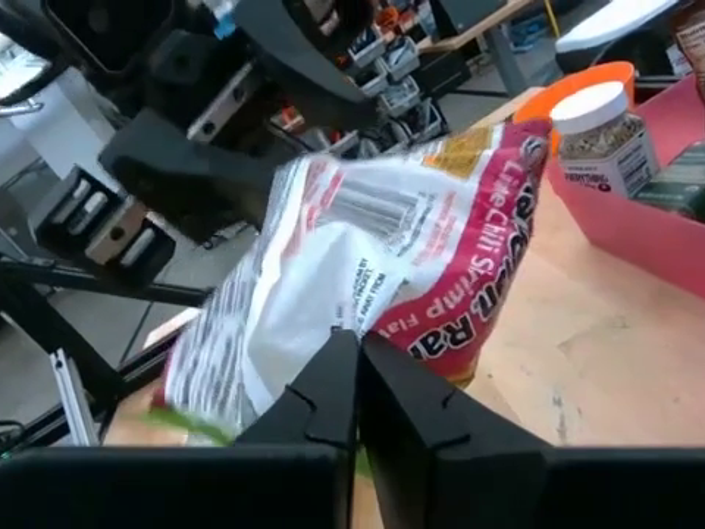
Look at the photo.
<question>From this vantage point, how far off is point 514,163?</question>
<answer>Approximately 118 mm.</answer>
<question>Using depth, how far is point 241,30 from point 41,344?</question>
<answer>Approximately 566 mm.</answer>
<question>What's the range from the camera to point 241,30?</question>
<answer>Approximately 176 mm.</answer>
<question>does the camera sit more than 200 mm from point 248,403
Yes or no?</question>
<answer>No.</answer>
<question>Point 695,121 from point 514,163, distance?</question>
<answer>Approximately 346 mm.</answer>
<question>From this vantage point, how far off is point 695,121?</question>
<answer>Approximately 376 mm.</answer>
